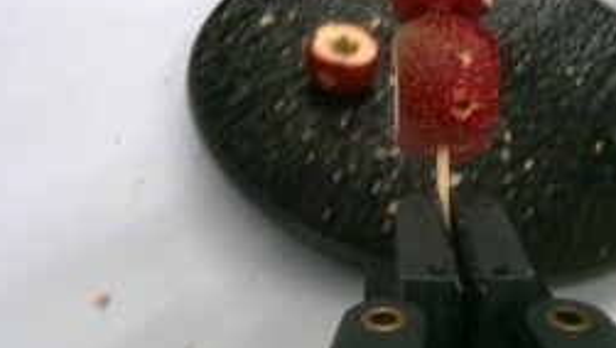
[request] From where this photo was taken, how far away is point (8, 204)?
[reply] 0.198 meters
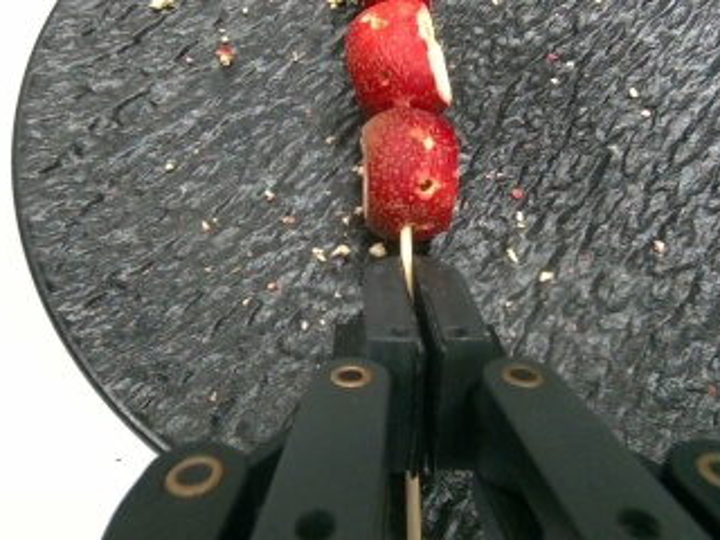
[request] From where this photo was taken, how far away is the thin wooden skewer at (403, 253)?
[reply] 0.101 meters
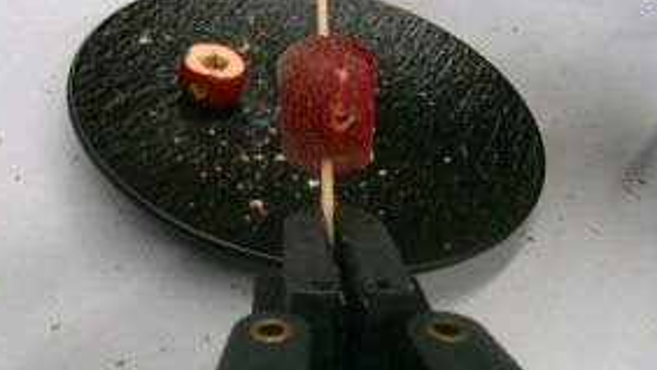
[request] From where this photo was taken, how far away is the black round plate at (462, 138)?
[reply] 0.244 meters
